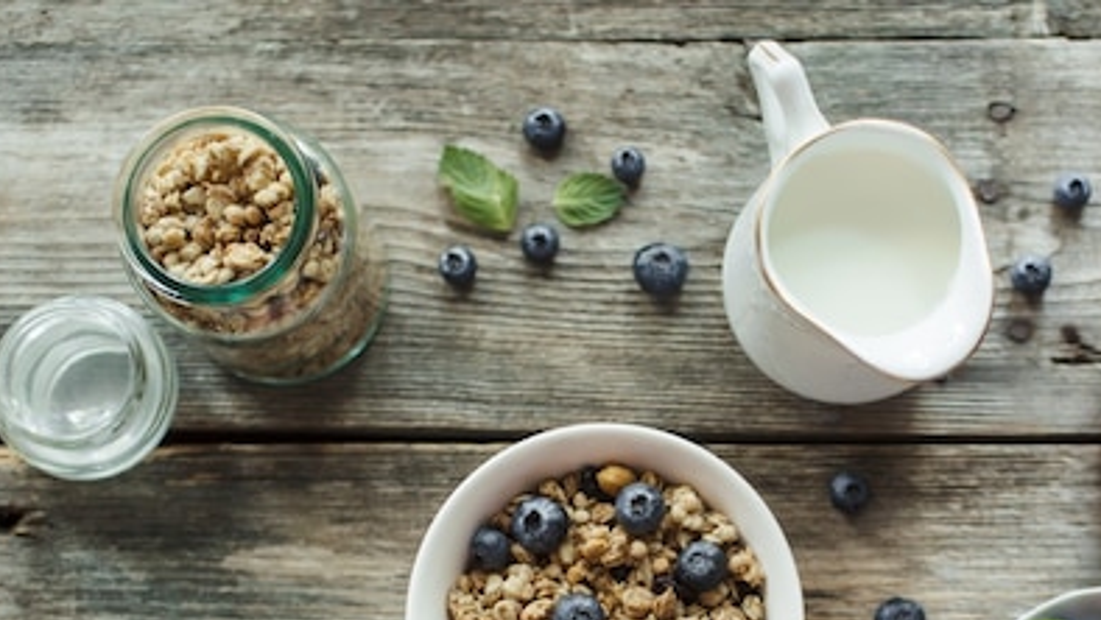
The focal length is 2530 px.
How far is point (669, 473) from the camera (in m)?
0.794
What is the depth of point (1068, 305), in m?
0.843
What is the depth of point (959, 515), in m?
0.841
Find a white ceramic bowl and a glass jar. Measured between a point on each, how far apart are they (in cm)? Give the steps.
White ceramic bowl: at (557, 465), depth ≈ 79.1 cm
Glass jar: at (250, 244), depth ≈ 78.0 cm
Gap across the image ≈ 11.6 cm
Depth gap = 79.1 − 78.0 = 1.1 cm
Straight-line distance = √(gap across the image² + depth gap²) = √(11.6² + 1.1²) = 11.7 cm
